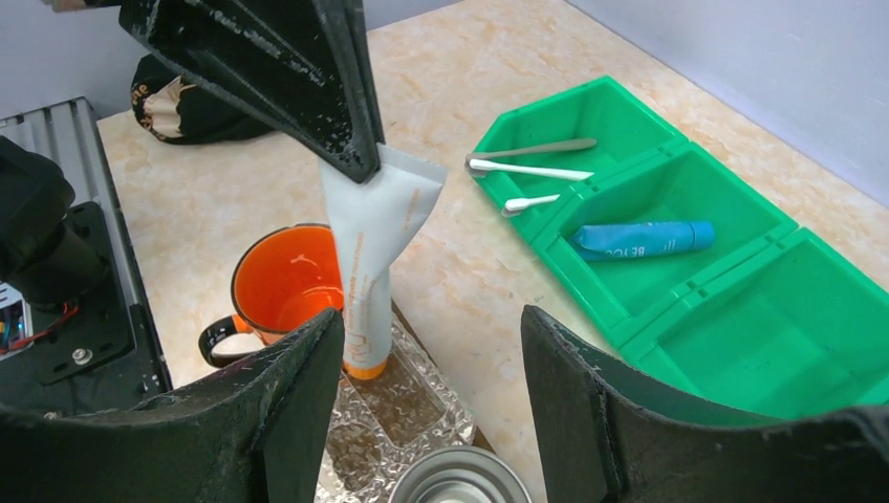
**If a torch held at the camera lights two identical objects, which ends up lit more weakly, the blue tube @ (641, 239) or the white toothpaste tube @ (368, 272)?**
the blue tube

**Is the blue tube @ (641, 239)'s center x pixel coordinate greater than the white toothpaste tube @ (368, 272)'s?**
yes

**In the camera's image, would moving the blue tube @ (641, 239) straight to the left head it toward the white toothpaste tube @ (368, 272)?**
yes

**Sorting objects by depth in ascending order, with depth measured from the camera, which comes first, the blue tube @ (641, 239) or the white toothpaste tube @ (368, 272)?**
the white toothpaste tube

